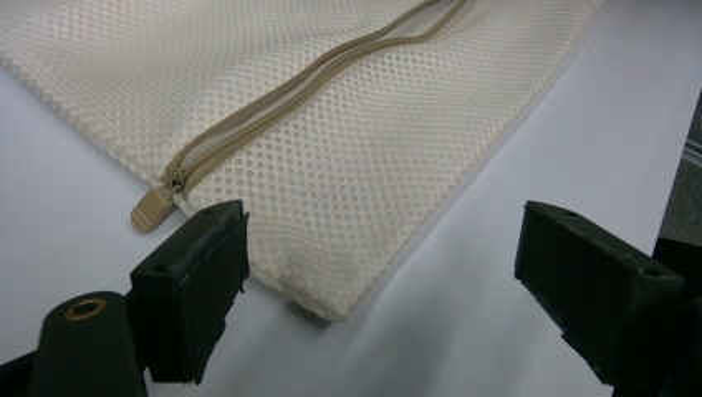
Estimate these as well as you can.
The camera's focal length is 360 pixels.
Question: How much depth separates the spot at pixel (x=413, y=280) from the spot at pixel (x=53, y=116)?
Answer: 2.5 cm

Question: Need depth of the spot at pixel (x=519, y=318) from the camera.
Answer: 13.0 cm

Question: Distance from the spot at pixel (x=519, y=318) to the spot at pixel (x=53, y=116)?
Answer: 21.3 cm

Question: Using depth, how far is the spot at pixel (x=639, y=328) from the spot at pixel (x=333, y=255)?
Answer: 9.0 cm

Question: the spot at pixel (x=639, y=328) or the spot at pixel (x=360, y=192) nearer to camera
Answer: the spot at pixel (x=639, y=328)

Question: Is the spot at pixel (x=426, y=65) located more distant from the camera compared to the spot at pixel (x=333, y=255)? (Y/N)
Answer: Y

Question: Can you measure the spot at pixel (x=413, y=280) to the spot at pixel (x=426, y=65)?
Answer: 11.4 cm

